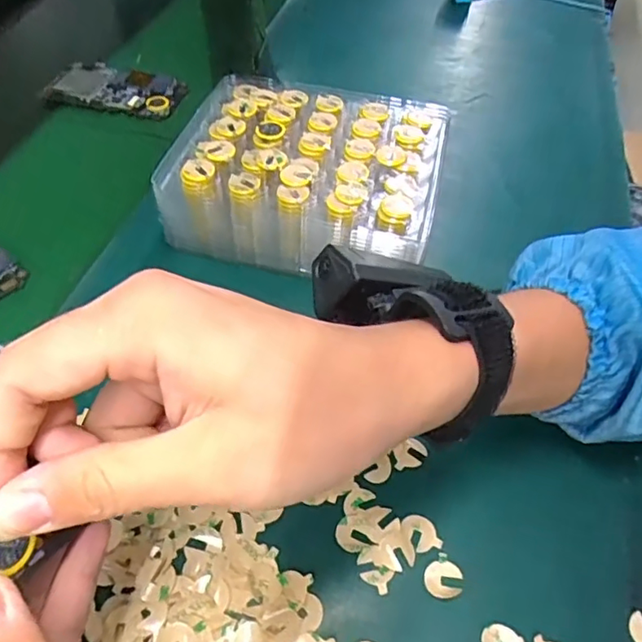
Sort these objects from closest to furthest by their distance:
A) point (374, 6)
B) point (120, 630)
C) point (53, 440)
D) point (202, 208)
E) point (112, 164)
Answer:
point (53, 440) → point (120, 630) → point (202, 208) → point (112, 164) → point (374, 6)

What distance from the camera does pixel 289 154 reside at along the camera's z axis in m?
0.366

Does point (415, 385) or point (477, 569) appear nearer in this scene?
point (415, 385)

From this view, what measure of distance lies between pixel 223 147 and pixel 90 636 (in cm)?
27.4

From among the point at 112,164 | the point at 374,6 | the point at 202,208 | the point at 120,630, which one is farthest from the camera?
the point at 374,6

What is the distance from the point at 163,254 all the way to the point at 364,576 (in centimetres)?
23.1

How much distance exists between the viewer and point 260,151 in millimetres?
362

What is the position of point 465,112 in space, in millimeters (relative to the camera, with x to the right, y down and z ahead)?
(133, -191, 516)

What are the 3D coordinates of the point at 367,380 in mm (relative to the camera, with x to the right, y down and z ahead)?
(15, 20, 184)

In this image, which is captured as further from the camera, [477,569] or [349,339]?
[477,569]

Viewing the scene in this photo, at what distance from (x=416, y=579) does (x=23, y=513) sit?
17.6cm

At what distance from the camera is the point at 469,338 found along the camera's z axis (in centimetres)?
21.1

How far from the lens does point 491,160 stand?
1.561 feet

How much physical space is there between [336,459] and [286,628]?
114 mm

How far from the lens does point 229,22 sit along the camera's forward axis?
1.377ft

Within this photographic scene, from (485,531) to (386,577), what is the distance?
0.055 meters

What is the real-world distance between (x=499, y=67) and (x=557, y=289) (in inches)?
15.89

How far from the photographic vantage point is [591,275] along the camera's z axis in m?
0.255

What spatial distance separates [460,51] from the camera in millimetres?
591

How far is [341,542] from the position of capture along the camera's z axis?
27.2 centimetres

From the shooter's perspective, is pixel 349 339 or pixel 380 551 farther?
pixel 380 551

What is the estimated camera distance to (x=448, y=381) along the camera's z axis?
0.649 feet

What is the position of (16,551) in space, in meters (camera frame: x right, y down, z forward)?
(-0.092, 0.070, 0.171)
